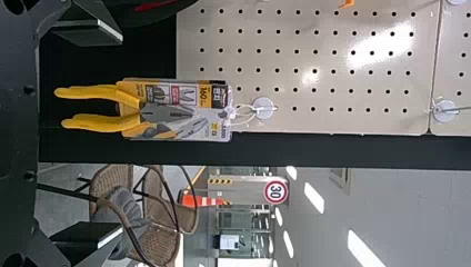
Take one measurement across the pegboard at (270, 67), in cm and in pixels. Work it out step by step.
Real size ≈ 39.5 cm
Opposite edges: (178, 67), (432, 67)
Apparent size = 432 - 178 = 254 px
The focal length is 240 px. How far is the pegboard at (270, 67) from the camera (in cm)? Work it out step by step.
Distance from the camera = focal length * real size / apparent size = 240 * 39.5 / 254 = 37.3 cm
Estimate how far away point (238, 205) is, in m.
4.893
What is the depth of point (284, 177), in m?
4.924
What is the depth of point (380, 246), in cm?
294.6
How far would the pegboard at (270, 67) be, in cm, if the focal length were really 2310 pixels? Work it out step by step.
Distance from the camera = focal length * real size / apparent size = 2310 * 39.5 / 254 = 359.2 cm
